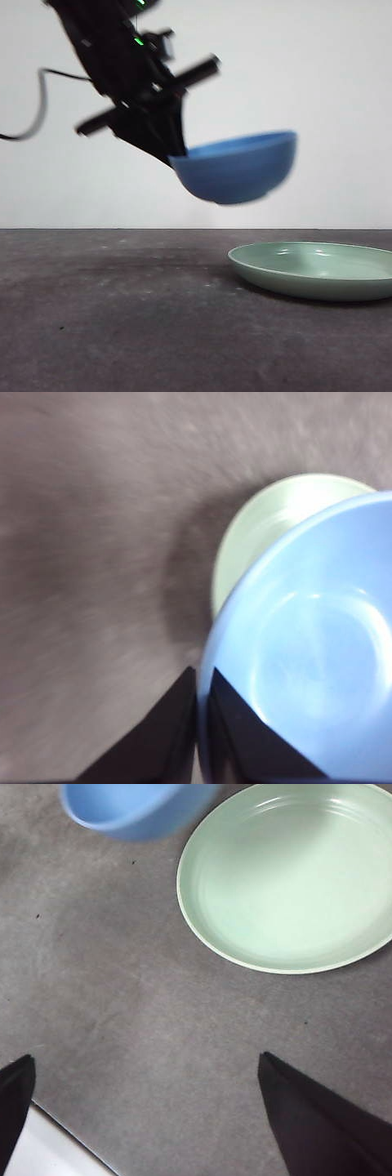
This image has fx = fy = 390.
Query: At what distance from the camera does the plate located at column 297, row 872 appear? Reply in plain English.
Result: The plate located at column 297, row 872 sits 0.352 m from the camera.
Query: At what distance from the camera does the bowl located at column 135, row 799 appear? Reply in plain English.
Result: The bowl located at column 135, row 799 sits 0.371 m from the camera.
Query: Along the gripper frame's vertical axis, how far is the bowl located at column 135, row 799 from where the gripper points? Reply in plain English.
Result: Measured in the wrist cam image, the bowl located at column 135, row 799's vertical distance from the end effector's aim line is 0.093 m up.
